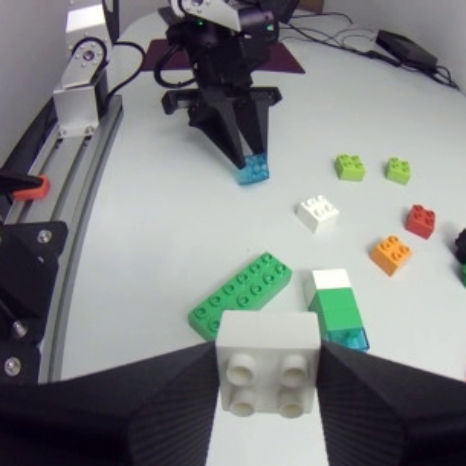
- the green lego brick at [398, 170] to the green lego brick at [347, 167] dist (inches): 3.1
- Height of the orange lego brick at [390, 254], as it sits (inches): 0.9
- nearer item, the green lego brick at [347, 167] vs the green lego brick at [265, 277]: green lego brick at [265, 277]
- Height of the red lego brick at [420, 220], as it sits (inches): 0.9
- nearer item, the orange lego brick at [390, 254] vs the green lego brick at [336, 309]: green lego brick
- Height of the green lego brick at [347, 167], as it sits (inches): 0.9
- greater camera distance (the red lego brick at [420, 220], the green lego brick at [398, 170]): green lego brick
